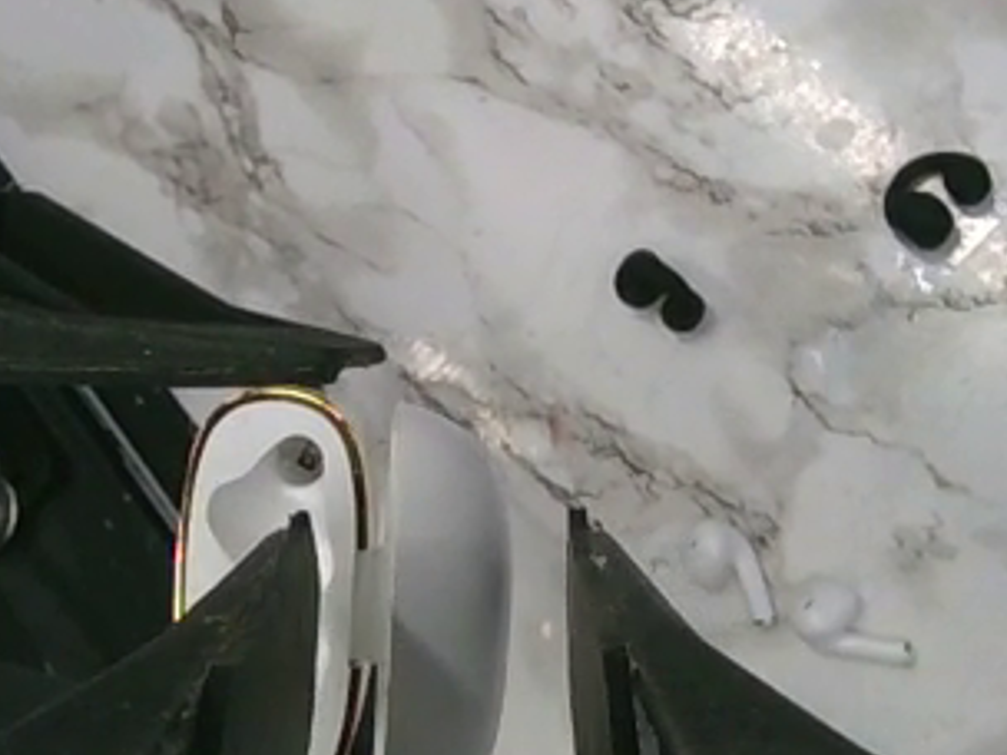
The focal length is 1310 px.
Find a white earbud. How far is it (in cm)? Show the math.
Position in the image: (723, 557)
Edge pixels: (689, 537), (770, 594)
Size in pixels = sqrt((770 - 689)**2 + (594 - 537)**2) = 99 px
Real size ~ 2.7 cm
Depth = focal length * real size / size in pixels = 1310 * 2.7 / 99 = 35.7 cm
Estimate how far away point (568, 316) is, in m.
0.381
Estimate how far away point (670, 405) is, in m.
0.364
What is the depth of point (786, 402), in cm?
35.1
